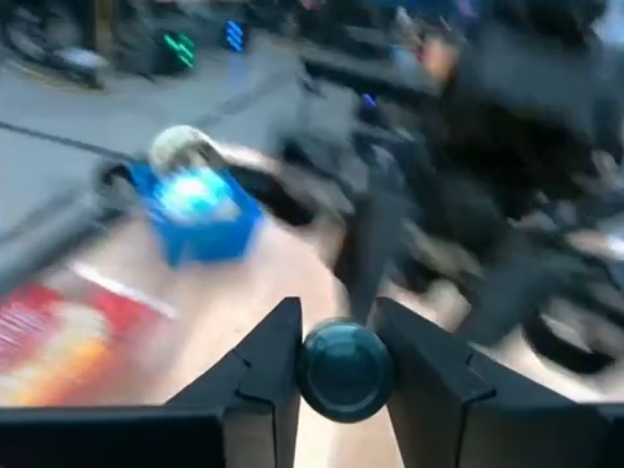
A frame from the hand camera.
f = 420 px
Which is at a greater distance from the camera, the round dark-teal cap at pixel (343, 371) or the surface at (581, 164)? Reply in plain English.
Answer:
The more distant is the surface at (581, 164).
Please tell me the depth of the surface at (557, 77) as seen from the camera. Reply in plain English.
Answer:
Somewhere near 0.6ft.
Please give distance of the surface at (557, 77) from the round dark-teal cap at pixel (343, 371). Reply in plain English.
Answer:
0.5ft
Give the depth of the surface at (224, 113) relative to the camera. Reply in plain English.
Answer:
The surface at (224, 113) sits about 11.8ft away.
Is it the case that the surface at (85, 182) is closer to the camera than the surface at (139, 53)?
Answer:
Yes.
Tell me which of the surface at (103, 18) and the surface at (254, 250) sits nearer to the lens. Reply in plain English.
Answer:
I'd say the surface at (254, 250).
